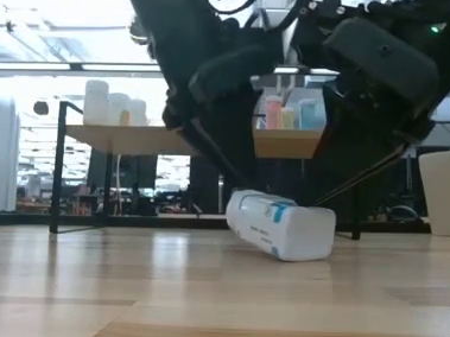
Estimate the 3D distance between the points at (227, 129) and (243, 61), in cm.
7.0
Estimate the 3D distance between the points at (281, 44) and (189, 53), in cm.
8.6
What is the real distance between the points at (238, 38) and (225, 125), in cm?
7.8
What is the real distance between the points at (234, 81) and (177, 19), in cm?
9.5
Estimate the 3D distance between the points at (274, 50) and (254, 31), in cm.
2.4
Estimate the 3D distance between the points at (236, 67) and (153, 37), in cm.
9.4
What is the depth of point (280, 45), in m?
0.34
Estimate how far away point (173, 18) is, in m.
0.31
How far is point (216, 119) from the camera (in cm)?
30.9
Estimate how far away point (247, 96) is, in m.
0.30
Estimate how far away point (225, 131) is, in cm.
31.5
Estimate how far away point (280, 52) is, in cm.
34.3
